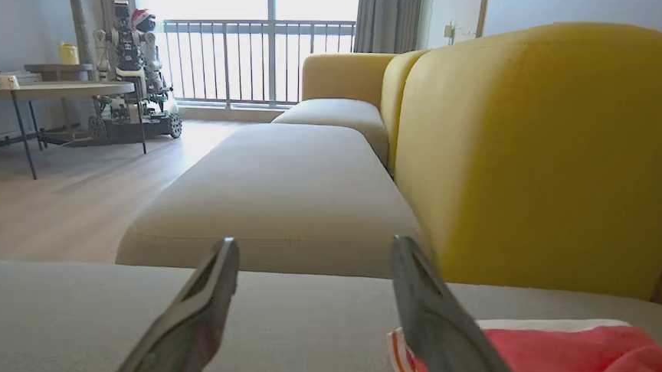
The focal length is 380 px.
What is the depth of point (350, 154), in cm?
109.2
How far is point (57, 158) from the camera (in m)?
2.46
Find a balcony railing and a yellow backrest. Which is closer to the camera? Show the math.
Balcony railing: at (221, 54), depth ≈ 376.4 cm
Yellow backrest: at (558, 114), depth ≈ 50.1 cm
Depths: 50.1 < 376.4
Answer: yellow backrest
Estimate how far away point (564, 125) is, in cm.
50.1
